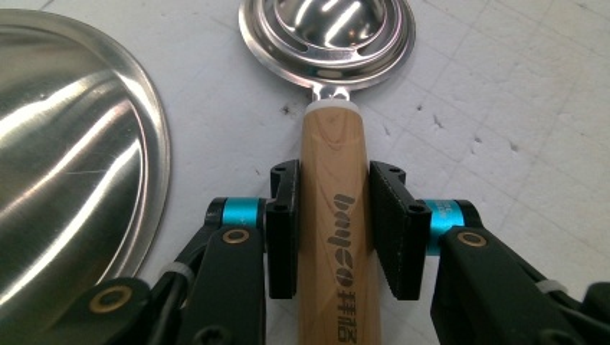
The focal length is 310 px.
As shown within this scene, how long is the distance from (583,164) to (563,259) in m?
0.039

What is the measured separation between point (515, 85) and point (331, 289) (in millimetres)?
117

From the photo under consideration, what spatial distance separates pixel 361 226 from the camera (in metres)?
0.081

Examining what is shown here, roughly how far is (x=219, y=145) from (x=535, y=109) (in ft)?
0.420

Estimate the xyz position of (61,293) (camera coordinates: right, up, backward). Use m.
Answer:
(-0.080, -0.040, -0.101)

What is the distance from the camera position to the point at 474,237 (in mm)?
67

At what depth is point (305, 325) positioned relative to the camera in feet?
0.246

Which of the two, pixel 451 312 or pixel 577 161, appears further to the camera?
pixel 577 161

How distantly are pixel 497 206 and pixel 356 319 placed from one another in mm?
77

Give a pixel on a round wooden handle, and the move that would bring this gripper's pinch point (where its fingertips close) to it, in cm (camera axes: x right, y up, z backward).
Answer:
[334, 216], offset (-0.2, -0.4, 3.3)

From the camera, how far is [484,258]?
0.061m

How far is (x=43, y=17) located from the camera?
130 millimetres

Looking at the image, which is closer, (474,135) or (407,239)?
(407,239)

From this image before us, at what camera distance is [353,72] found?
107 millimetres

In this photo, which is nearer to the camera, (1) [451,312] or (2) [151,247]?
(1) [451,312]

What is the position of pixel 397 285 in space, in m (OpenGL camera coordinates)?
(0.022, -0.027, -0.074)

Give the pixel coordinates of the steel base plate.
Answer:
(65, 157)

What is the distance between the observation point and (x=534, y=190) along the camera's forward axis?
0.385ft

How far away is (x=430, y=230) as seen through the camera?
0.237 feet

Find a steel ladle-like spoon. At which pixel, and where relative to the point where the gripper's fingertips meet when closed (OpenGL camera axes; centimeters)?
(327, 36), offset (-0.2, 5.6, 0.2)
